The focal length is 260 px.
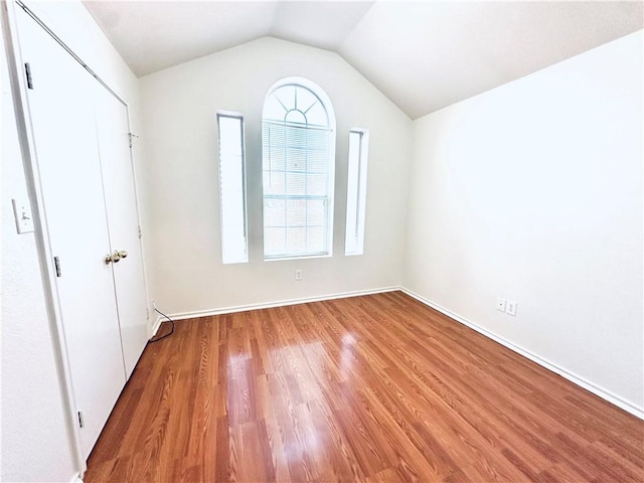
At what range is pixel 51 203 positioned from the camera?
1052mm

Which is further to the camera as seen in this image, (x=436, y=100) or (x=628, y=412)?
(x=436, y=100)

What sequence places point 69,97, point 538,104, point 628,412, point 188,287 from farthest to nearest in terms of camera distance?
1. point 188,287
2. point 538,104
3. point 628,412
4. point 69,97

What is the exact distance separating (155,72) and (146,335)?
7.60 feet

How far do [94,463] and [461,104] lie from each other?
376cm

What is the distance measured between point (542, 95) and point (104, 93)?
3.02m

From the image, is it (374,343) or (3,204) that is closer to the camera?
(3,204)

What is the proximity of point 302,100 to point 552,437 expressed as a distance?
3.45m

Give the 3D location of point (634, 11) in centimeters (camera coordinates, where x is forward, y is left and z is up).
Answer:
(143, -171, 126)

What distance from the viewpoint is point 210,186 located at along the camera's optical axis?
8.67 feet

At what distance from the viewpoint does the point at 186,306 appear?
273 cm

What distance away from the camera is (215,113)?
2562 mm

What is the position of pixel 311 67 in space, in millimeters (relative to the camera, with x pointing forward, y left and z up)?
(2854, 115, 1888)

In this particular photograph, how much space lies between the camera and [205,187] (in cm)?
263

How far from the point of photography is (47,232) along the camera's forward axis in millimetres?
1011

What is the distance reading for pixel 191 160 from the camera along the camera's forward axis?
8.35 ft

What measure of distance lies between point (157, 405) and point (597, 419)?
8.63 ft

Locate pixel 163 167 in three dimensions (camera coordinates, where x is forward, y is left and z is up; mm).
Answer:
(2467, 1490, 695)

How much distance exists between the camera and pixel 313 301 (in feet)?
10.6

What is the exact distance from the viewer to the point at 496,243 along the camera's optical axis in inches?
94.3

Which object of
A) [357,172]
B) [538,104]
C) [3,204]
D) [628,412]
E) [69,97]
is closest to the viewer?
[3,204]

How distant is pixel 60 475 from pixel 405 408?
1.64 metres
